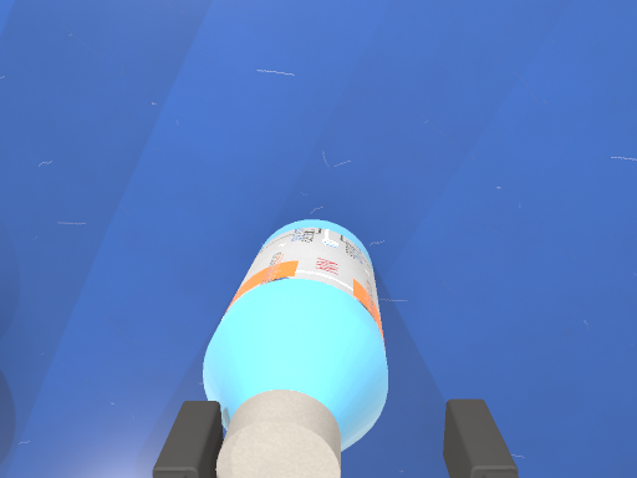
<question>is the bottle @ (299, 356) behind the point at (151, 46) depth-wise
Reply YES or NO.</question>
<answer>NO.</answer>
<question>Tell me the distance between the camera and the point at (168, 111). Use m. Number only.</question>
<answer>0.232</answer>
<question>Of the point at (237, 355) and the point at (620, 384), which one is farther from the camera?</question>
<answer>point at (620, 384)</answer>
